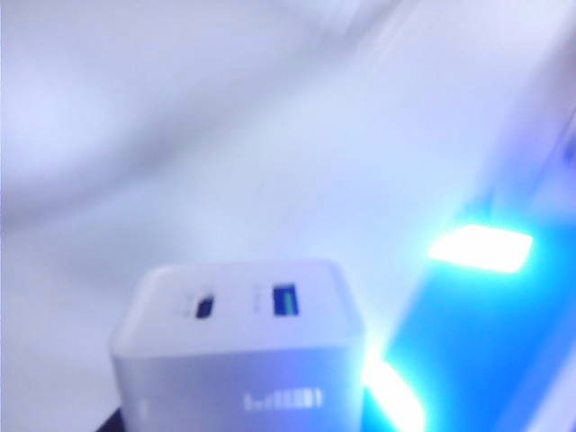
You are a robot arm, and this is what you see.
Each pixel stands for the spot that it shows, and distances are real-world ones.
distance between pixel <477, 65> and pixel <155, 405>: 0.204 metres.
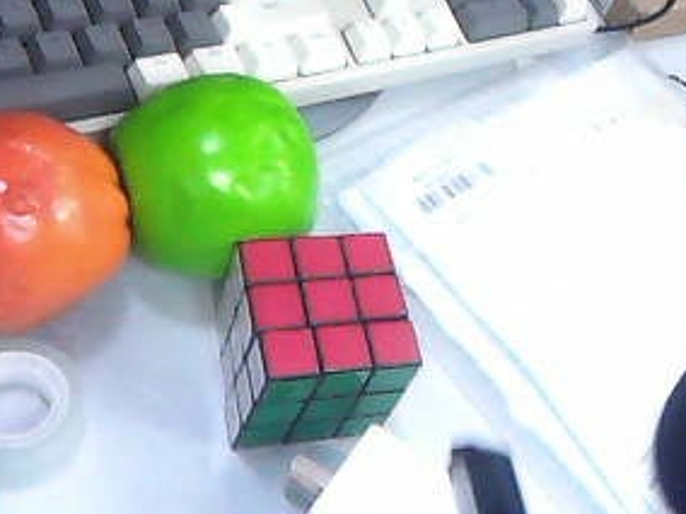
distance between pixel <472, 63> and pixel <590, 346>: 0.153 metres.
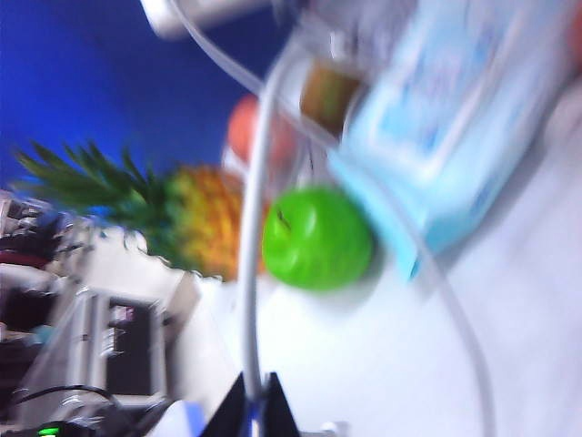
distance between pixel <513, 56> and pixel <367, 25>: 0.204 metres.
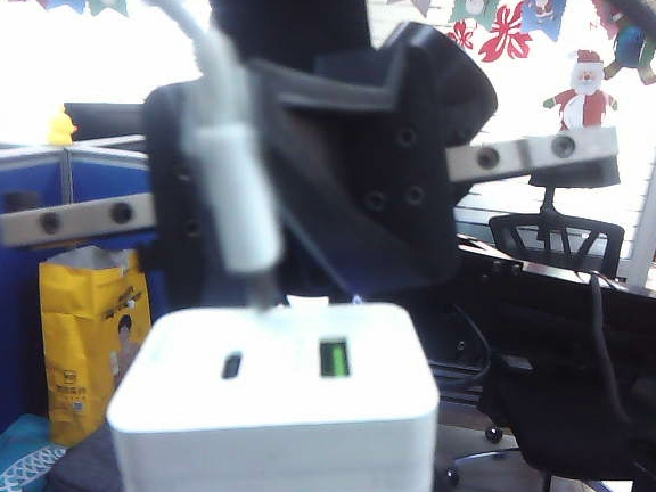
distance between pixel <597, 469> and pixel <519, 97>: 1.201 metres.
